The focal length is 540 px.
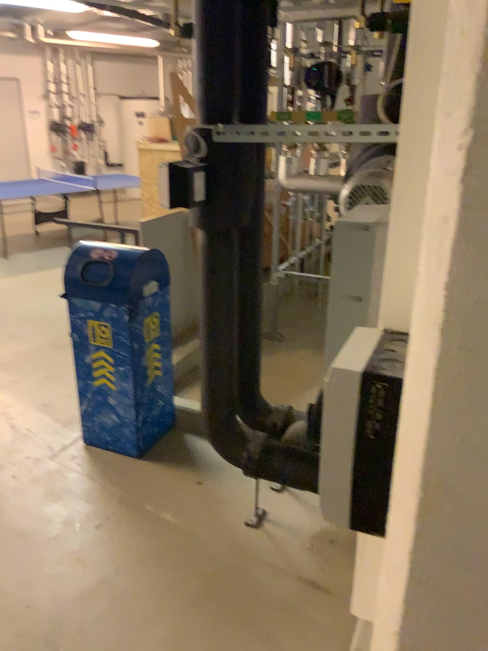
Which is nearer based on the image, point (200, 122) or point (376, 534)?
point (376, 534)

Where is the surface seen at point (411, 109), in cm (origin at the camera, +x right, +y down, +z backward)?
(22, -27, -69)

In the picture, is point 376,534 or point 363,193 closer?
point 376,534

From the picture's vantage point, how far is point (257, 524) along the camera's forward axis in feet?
7.73

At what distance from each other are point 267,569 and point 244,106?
5.92 ft

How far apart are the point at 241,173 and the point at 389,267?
4.36 ft

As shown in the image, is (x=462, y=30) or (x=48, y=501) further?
(x=48, y=501)

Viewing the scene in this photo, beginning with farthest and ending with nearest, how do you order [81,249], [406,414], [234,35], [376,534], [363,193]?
[81,249] > [234,35] > [363,193] > [376,534] > [406,414]

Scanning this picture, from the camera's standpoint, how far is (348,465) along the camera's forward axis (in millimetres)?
728

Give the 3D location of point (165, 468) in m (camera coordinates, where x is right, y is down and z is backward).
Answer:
(-0.40, 0.76, -2.75)

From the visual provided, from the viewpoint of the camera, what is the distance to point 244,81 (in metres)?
2.05

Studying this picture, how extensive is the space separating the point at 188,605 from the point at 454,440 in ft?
5.65

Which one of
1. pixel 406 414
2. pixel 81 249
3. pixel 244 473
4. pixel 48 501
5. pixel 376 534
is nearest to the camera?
pixel 406 414

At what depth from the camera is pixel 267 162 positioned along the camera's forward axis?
11.9 feet

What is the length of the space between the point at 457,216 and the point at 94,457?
2.62 m

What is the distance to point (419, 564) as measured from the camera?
2.13 ft

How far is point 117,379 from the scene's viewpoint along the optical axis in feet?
8.84

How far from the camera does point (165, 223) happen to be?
13.8 feet

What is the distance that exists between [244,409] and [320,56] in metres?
2.44

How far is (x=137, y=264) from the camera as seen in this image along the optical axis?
2.56 metres

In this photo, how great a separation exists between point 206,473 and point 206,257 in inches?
48.0

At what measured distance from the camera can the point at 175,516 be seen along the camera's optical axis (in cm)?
240

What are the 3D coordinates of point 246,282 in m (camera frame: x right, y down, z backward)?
(0.02, -0.16, -2.33)
